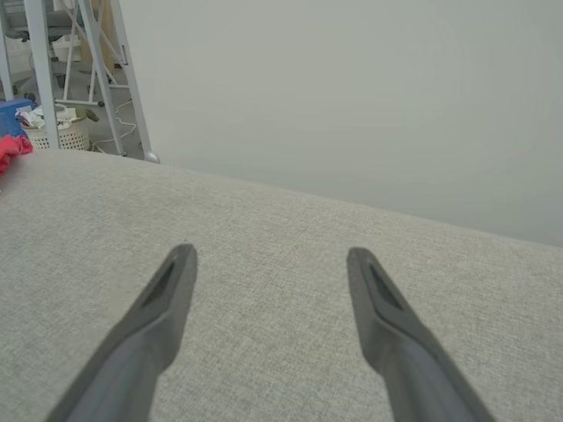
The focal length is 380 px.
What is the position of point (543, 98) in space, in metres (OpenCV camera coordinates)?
(0.276, -0.119, 0.415)

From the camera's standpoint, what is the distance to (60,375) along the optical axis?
180 mm

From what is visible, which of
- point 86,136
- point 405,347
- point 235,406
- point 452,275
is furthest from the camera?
point 86,136

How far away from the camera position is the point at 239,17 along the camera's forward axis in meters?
0.55

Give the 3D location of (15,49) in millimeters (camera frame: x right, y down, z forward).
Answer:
(-2002, -1222, 2724)

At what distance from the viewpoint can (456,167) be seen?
492 mm

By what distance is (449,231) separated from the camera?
0.32 metres

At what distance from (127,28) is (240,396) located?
2.310ft

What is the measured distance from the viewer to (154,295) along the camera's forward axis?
86mm

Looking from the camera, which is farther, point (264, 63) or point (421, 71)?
point (264, 63)

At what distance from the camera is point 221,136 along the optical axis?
680 millimetres

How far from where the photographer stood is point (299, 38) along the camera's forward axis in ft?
1.71

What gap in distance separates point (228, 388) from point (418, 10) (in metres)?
0.44

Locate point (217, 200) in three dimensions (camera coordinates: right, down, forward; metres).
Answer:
(-0.059, -0.009, 0.348)

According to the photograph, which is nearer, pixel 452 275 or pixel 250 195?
pixel 452 275

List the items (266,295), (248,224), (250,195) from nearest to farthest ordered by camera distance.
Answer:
(266,295)
(248,224)
(250,195)

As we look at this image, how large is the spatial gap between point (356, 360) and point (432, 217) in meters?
0.39

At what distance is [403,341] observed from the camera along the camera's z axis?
7.6 centimetres

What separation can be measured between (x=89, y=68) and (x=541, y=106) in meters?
2.83

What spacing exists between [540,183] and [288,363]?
410 mm

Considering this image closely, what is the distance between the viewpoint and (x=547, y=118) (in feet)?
1.38

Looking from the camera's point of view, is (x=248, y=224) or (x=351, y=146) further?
(x=351, y=146)

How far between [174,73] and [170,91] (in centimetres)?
3.9
